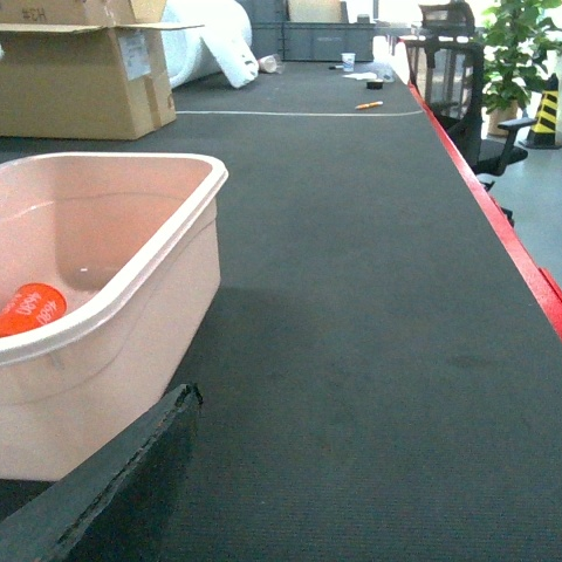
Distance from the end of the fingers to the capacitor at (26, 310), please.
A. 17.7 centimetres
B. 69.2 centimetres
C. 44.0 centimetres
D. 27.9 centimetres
C
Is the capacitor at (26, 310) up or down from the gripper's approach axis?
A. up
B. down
B
